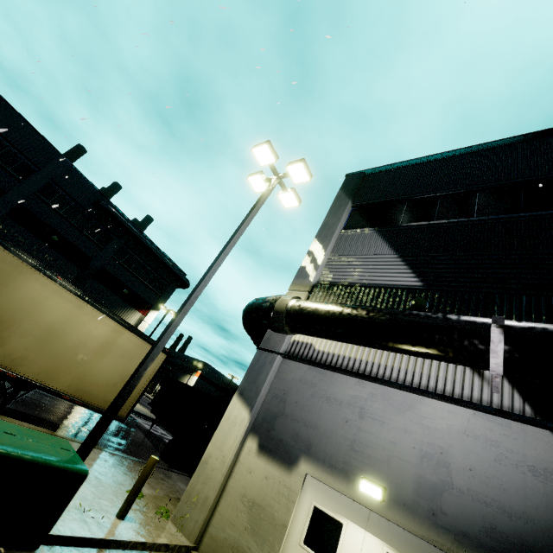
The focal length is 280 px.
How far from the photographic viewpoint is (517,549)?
14.3 feet

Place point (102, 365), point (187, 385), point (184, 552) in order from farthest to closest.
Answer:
point (187, 385)
point (102, 365)
point (184, 552)

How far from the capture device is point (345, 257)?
10602 millimetres

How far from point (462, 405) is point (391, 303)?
317 centimetres

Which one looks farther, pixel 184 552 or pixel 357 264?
pixel 357 264

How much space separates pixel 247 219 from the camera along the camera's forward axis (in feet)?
27.5

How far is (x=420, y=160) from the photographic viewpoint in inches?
475

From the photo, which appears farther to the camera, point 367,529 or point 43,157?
point 43,157

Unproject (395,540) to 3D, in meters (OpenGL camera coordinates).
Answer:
(2.20, -4.88, -5.11)

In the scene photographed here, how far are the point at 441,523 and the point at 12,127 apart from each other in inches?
1368

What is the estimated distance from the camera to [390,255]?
31.3 feet

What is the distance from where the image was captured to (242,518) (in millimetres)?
6480

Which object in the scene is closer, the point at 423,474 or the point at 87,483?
the point at 423,474

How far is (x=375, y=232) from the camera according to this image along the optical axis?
421 inches

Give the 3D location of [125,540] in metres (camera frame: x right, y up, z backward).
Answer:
(-2.86, -5.01, -5.25)

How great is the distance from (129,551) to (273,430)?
3.68 meters

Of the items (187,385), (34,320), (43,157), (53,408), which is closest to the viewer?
(34,320)

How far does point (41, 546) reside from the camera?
4.00 m

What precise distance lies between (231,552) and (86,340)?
7163mm

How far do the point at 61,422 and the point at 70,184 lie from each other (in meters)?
23.4

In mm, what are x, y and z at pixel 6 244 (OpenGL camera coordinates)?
(-7301, 853, -7477)

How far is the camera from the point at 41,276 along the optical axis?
317 inches

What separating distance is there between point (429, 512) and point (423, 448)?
1030mm
